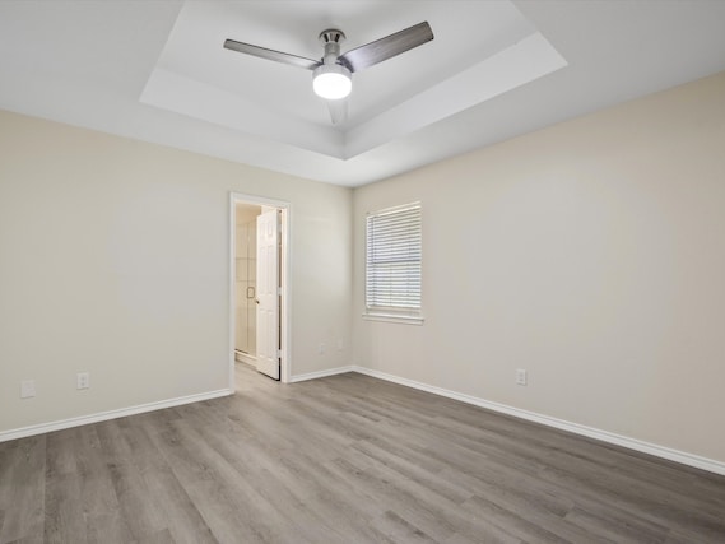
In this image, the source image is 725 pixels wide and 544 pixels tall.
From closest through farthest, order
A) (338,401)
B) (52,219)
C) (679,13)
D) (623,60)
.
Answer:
(679,13)
(623,60)
(52,219)
(338,401)

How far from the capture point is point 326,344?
16.1ft

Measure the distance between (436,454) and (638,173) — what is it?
2450 millimetres

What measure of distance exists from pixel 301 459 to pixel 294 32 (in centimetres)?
282

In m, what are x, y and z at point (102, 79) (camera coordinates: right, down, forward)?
(-1.72, -1.27, 2.52)

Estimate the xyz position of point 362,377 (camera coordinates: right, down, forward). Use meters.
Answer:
(-0.01, 1.31, 4.81)

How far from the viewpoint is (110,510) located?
2011 mm

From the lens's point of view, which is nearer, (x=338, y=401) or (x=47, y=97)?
(x=47, y=97)

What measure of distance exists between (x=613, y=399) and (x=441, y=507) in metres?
1.66

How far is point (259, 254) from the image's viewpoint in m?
5.10

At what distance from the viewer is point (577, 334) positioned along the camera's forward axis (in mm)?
3098

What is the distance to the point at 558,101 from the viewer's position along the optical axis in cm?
285

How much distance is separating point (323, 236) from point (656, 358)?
3500 mm

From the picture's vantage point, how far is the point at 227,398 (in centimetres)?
389

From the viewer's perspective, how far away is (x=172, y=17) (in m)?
2.01

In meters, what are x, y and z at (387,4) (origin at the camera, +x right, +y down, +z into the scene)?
(0.15, -1.57, 2.28)

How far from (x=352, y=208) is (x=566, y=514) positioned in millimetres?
4019

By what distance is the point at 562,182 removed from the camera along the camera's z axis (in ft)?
10.5

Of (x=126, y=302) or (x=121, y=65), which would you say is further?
(x=126, y=302)

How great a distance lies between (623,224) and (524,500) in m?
2.02

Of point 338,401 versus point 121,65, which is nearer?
point 121,65

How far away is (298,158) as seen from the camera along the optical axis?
399cm

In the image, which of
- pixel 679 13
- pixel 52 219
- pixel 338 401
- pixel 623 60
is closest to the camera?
pixel 679 13
